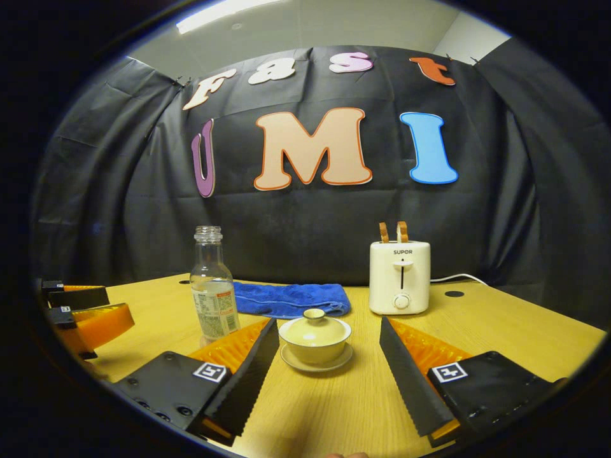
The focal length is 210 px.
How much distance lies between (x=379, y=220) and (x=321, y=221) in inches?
6.86

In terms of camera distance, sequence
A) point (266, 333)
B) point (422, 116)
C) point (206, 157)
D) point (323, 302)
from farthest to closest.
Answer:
point (206, 157), point (422, 116), point (323, 302), point (266, 333)

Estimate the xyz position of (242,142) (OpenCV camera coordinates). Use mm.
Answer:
(-243, -358, 665)

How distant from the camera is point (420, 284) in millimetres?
330

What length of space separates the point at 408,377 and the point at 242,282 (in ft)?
2.361

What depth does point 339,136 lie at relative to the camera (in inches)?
22.68

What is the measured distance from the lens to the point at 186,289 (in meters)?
0.562

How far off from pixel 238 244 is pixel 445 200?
0.710 metres

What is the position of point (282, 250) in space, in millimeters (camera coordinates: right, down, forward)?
(-75, 79, 661)

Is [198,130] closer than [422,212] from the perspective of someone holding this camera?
No

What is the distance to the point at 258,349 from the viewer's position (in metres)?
0.097

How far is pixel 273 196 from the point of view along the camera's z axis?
0.639 metres

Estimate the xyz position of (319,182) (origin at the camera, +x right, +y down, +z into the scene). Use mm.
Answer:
(41, -159, 600)

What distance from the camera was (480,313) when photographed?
26.1cm

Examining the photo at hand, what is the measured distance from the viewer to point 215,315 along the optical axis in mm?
232

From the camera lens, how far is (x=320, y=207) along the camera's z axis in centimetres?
60.8

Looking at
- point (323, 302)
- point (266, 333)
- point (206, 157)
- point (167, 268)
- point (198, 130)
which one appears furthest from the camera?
point (167, 268)

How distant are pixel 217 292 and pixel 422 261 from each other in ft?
1.156

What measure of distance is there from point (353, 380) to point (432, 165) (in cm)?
64.2

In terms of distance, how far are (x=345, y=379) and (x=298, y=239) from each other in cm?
49.5

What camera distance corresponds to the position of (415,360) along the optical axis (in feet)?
0.233

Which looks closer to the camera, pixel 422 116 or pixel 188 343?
pixel 188 343
